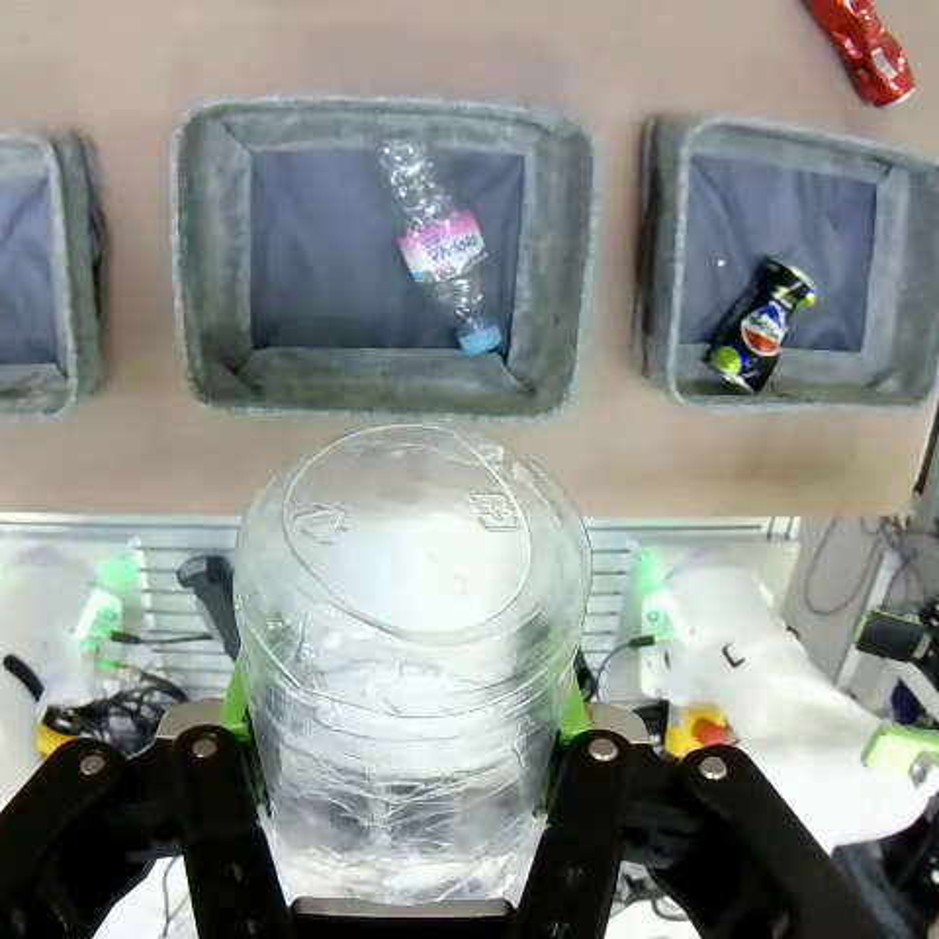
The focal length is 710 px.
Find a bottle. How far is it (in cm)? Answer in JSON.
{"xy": [441, 243], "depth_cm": 47.6}
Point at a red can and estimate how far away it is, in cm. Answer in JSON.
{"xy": [875, 57], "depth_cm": 40.1}
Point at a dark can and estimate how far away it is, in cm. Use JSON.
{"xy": [744, 351], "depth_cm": 51.0}
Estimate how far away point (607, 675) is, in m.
0.87
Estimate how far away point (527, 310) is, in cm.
54.0
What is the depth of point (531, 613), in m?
0.10
